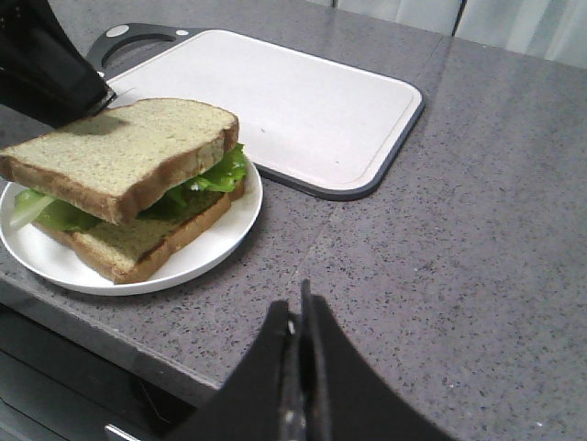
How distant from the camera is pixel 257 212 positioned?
32.9cm

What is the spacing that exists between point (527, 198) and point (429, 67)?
0.849ft

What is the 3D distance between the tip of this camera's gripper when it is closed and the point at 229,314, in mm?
180

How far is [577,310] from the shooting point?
316mm

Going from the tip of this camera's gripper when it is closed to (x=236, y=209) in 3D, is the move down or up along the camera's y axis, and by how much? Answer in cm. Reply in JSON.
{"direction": "up", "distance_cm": 3.2}

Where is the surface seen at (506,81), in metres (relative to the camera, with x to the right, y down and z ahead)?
(0.275, -0.164, 0.581)

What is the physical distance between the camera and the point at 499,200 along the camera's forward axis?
398mm

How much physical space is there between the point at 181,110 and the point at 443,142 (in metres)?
0.266

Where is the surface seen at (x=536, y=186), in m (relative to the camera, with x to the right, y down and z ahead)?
(0.225, -0.021, 0.418)

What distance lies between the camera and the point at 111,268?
0.283 m

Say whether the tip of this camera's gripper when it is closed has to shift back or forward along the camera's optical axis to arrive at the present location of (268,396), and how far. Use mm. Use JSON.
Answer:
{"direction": "back", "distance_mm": 44}

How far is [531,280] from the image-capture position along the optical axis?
0.333 m

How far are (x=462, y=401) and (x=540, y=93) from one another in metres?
0.450

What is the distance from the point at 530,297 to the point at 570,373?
57mm

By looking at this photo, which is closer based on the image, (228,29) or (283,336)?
(283,336)

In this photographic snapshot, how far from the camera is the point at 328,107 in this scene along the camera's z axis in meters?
0.480

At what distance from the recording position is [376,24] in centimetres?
69.1

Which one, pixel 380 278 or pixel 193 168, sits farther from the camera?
pixel 380 278

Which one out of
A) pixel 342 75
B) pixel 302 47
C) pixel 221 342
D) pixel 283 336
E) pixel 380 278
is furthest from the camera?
pixel 302 47

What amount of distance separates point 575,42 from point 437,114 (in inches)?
11.34

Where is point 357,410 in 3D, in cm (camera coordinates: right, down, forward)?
(1.0, 3.0, 6.8)

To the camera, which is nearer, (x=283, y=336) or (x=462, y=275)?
(x=283, y=336)

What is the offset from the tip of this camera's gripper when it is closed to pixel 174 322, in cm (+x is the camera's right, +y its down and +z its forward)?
(-7.5, 3.8, 16.4)

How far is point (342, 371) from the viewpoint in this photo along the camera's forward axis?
0.260 feet

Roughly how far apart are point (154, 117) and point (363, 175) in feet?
0.592

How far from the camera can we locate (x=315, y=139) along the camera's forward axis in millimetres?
434

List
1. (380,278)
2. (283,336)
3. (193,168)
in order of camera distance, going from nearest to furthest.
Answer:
1. (283,336)
2. (193,168)
3. (380,278)
